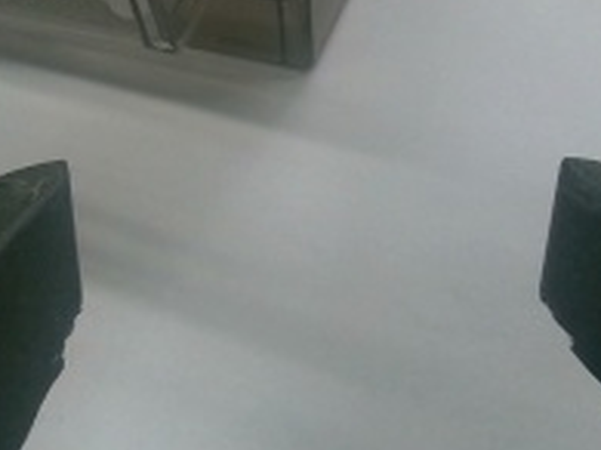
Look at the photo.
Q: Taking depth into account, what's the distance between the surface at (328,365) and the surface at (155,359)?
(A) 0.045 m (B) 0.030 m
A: A
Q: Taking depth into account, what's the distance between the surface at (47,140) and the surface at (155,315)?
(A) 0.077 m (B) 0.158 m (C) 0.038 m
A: A
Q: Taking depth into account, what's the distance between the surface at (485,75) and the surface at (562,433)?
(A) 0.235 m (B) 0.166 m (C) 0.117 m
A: C
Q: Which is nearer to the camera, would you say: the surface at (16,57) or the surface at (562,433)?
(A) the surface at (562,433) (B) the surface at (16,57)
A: A
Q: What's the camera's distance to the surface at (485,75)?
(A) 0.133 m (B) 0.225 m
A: B
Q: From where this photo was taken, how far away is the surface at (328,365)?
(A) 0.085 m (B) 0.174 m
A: B
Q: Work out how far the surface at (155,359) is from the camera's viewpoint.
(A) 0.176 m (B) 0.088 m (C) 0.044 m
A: A
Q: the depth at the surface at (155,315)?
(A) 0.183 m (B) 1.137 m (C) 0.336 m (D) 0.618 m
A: A
